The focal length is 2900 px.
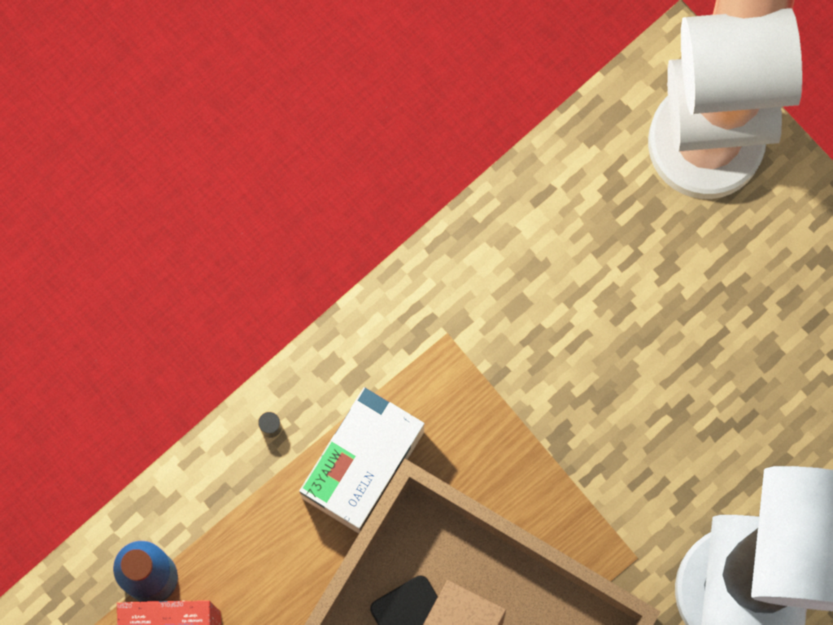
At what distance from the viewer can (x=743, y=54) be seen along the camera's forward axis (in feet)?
8.82

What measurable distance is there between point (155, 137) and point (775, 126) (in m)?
1.24

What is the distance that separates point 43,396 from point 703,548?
45.87 inches

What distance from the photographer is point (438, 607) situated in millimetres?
2920

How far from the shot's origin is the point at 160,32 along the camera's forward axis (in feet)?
12.79

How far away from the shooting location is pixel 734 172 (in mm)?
3029

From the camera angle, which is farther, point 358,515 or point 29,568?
point 29,568

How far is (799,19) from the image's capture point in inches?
153.59

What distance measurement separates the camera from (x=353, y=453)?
2943mm

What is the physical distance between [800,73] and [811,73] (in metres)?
1.21

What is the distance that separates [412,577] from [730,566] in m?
0.41

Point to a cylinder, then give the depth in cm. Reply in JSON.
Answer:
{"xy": [269, 424], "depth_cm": 298.3}

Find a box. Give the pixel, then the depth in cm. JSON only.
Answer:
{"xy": [362, 460], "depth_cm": 294.2}

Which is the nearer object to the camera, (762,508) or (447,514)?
(762,508)

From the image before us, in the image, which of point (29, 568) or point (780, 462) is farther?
point (29, 568)

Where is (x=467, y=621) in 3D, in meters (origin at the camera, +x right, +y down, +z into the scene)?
(0.051, 0.310, 2.915)

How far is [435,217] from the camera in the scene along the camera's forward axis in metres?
3.06

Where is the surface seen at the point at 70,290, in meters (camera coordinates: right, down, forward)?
(-0.458, -0.030, 3.840)

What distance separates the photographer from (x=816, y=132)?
3876 mm
